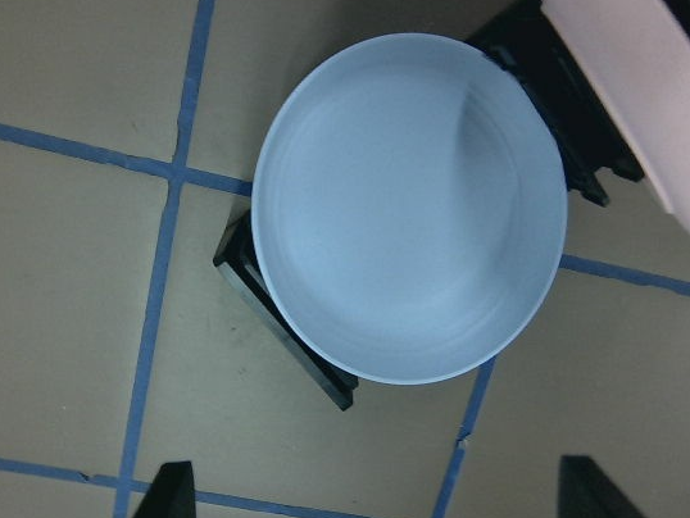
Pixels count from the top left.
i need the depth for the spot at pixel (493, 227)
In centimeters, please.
The camera is 38.9 cm from the spot at pixel (493, 227).
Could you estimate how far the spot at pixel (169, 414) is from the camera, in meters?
It's 0.426 m away.
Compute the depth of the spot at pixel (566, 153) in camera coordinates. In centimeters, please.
36.5 cm from the camera.
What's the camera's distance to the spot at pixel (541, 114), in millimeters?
That's 351 mm.
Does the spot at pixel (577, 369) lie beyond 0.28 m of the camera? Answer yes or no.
yes
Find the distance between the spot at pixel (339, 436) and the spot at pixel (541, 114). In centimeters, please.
The distance is about 26.5 cm.
